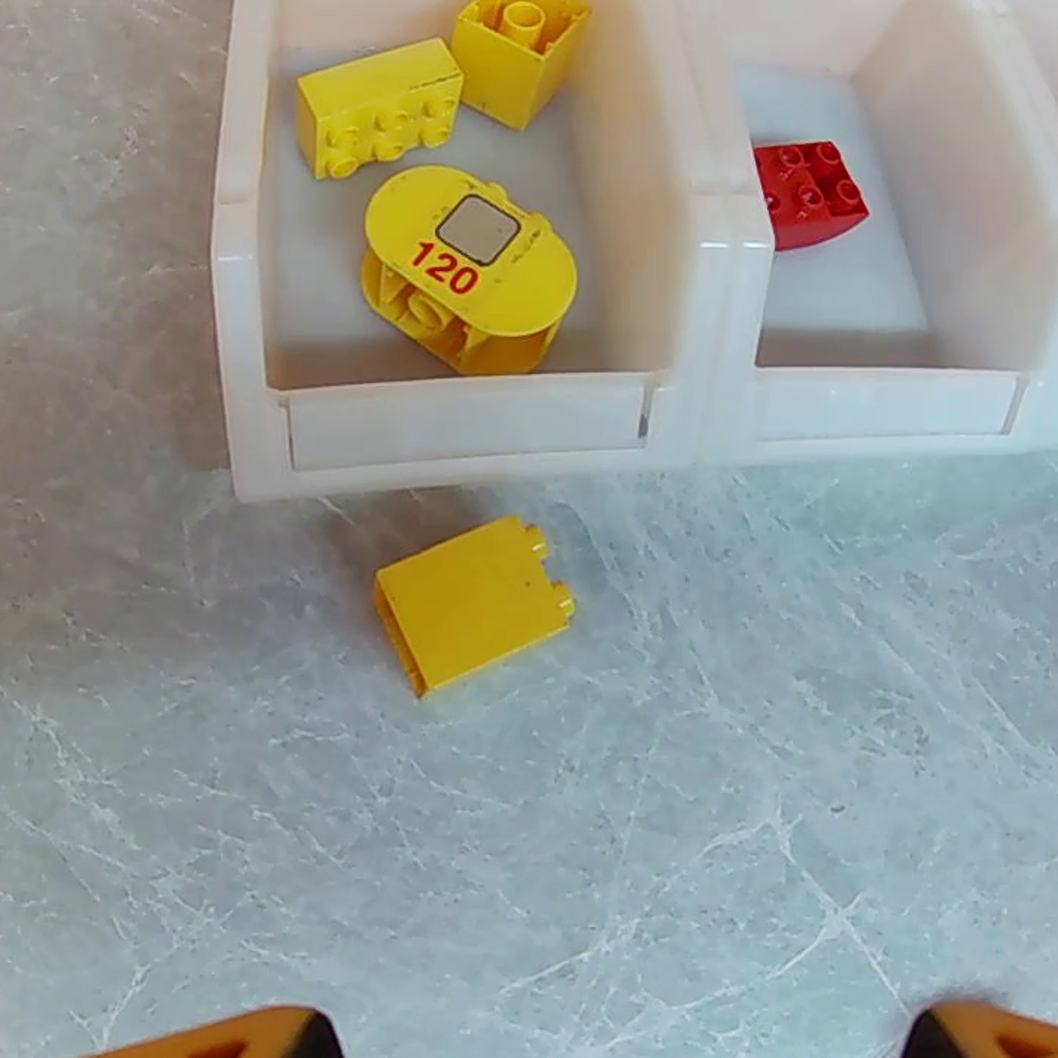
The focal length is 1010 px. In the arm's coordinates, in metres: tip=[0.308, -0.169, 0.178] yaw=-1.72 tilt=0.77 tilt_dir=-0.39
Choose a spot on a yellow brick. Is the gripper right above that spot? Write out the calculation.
Yellow brick: at (471, 601)
Where the gripper would land: (398, 891)
Gap right in the picture ≈ 0.014 m
Gap up in the picture ≈ 0.072 m
Picture right, in the arm's axes = (cos(yaw), sin(yaw)) = (cos(-1.72), sin(-1.72)) = (-0.149, -0.989)
Picture up, in the arm's axes = (-sin(yaw), cos(yaw)) = (0.989, -0.149)
Move = gap right × picture right + gap up × picture up = 0.014 × (-0.149, -0.989) + 0.072 × (0.989, -0.149) = (0.069, -0.025) m
New position = tip + move = (0.308, -0.169) + (0.069, -0.025) = (0.377, -0.194) m
Distance to move = √(0.069² + (-0.025)²) = 0.073 m
Lined up (within 0.02 m)? 0.073 ≥ 0.02, so no
